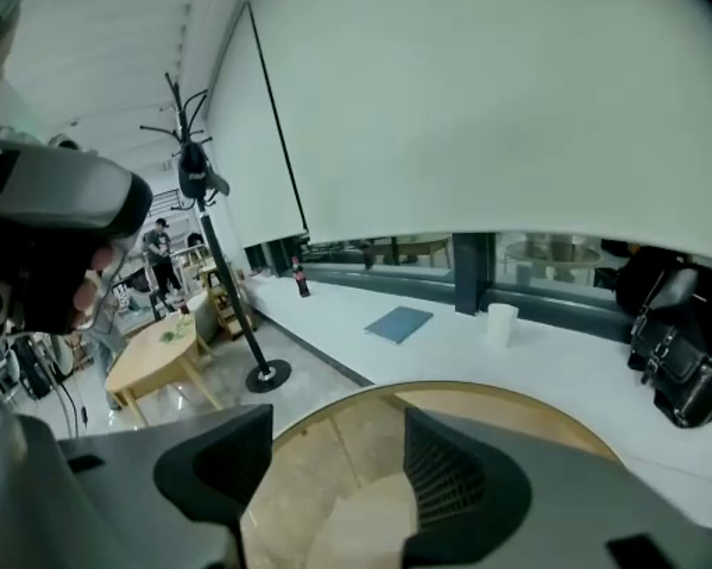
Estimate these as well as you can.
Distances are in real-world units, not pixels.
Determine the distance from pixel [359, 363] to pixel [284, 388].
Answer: 590 mm
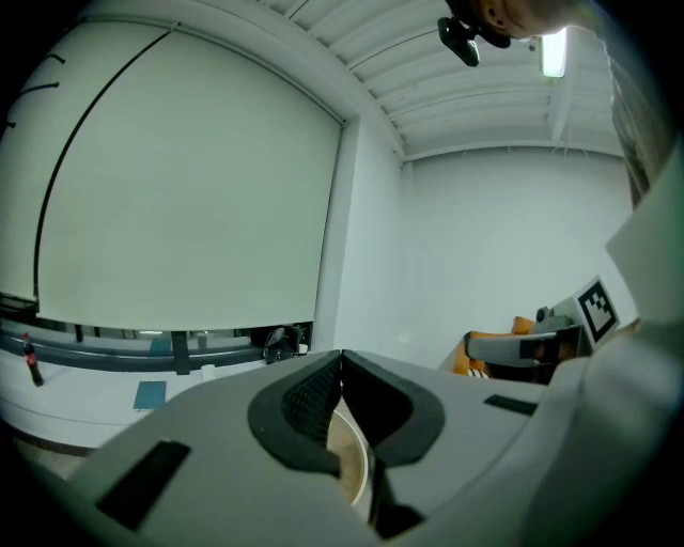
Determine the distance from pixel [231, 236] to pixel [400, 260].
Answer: 1736 mm
